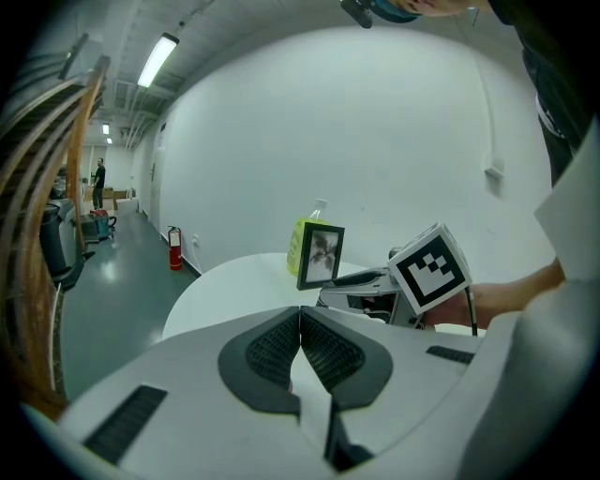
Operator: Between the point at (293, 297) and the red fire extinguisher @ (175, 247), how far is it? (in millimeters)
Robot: roughly 1546 mm
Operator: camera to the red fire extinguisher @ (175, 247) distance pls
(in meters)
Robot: roughly 1.179 m
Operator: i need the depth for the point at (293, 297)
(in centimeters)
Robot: roughly 29.2 cm
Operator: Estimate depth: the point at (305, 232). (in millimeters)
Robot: roughly 305 mm
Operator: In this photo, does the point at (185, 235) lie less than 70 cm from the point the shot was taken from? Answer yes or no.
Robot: no
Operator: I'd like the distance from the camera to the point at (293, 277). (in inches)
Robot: roughly 14.4 in
